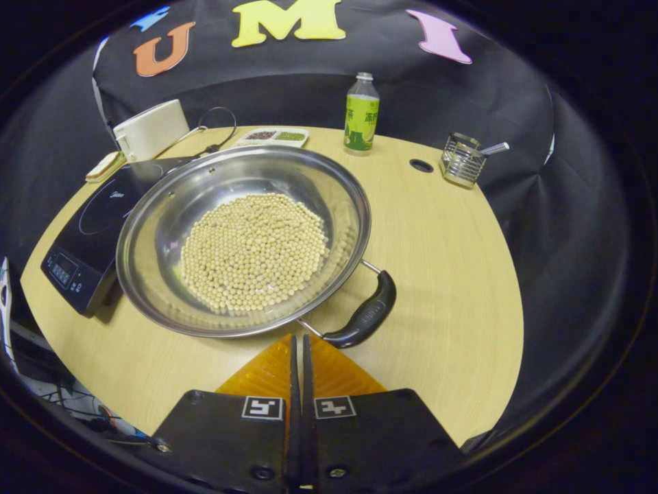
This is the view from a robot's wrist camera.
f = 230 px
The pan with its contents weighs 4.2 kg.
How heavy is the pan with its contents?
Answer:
4.2 kg.
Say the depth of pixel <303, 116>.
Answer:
~58.2 cm
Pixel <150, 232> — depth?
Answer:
~19.1 cm
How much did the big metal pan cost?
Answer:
Can't tell from the photo.
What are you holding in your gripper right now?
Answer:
My gripper isn't holding anything.
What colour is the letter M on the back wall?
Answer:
Yellow.
